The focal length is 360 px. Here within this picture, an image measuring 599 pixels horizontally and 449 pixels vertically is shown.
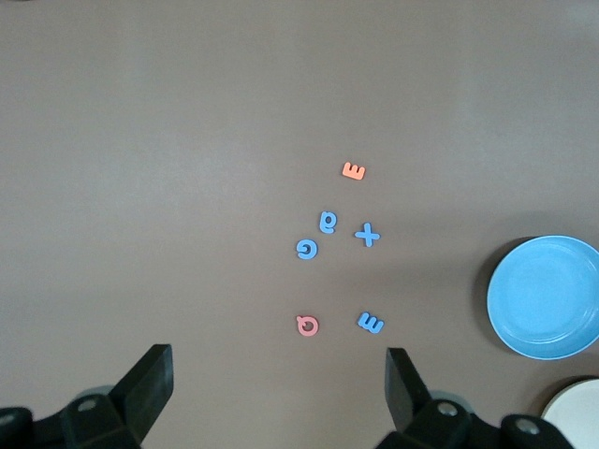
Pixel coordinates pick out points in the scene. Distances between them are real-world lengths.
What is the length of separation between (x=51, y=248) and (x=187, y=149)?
0.919 feet

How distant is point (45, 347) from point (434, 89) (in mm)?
761

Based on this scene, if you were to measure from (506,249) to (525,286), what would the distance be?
6.6 cm

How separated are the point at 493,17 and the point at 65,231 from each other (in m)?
0.75

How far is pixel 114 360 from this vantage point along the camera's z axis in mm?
604

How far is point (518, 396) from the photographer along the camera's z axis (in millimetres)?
599

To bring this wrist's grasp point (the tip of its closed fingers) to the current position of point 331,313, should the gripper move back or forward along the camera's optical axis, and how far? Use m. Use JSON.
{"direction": "forward", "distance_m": 0.426}

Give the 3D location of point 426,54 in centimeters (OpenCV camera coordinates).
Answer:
(19.0, -26.7, 55.2)

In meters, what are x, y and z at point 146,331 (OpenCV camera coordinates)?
(-0.259, 0.171, 0.599)

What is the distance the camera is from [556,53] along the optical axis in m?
0.55

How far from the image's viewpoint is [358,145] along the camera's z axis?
0.57 m

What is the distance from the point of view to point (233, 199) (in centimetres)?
57.6

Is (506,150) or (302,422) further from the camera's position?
(302,422)

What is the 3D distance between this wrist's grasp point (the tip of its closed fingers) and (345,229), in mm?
426

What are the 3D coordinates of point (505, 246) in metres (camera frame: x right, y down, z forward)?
(0.325, 0.029, 0.576)

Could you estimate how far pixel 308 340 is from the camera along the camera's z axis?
0.59 metres

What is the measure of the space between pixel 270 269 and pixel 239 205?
0.378ft

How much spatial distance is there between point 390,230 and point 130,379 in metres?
0.50

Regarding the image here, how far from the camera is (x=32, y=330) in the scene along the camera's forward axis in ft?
1.97

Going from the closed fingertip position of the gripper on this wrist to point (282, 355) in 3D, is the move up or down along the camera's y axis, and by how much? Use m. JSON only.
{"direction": "down", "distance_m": 0.148}

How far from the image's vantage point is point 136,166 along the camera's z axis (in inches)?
22.60

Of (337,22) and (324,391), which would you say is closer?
(337,22)

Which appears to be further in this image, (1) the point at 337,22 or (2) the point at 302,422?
(2) the point at 302,422

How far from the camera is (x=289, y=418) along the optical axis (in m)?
0.61

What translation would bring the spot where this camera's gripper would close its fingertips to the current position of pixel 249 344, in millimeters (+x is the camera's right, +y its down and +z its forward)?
(-77, 130, 433)
